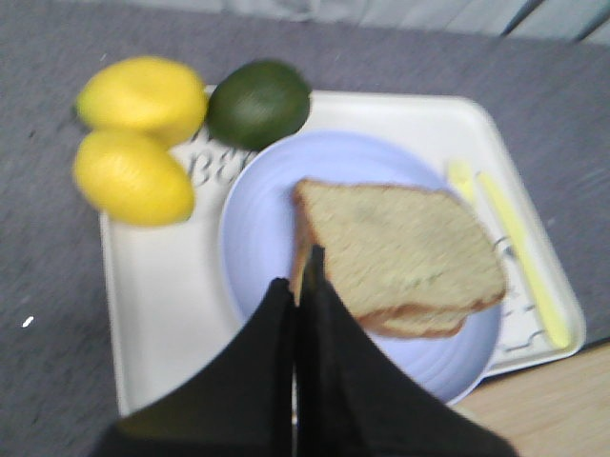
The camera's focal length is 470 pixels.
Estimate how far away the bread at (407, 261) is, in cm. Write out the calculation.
Actual size ~ 14.6 cm
Edge pixels: (295, 253), (501, 268)
Size in the image = sqrt((501 - 295)**2 + (268 - 253)**2) = 207 px
Depth = focal length * actual size / size in the image = 470 * 14.6 / 207 = 33.1 cm
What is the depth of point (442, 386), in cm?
33.4
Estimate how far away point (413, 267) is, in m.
0.307
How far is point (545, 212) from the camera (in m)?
0.476
